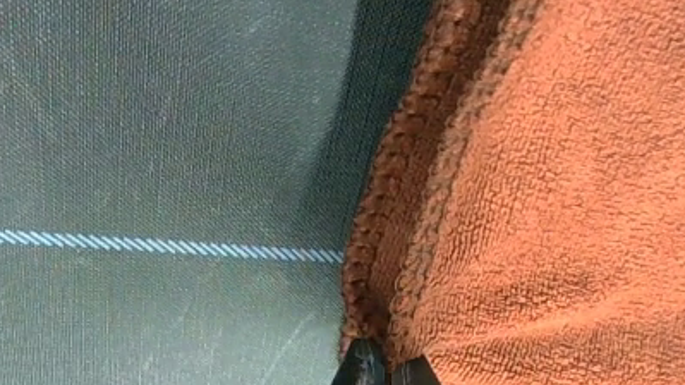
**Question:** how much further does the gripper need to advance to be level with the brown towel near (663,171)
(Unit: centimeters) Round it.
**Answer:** 2 cm

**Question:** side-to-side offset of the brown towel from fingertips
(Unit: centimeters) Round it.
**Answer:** Right 6 cm

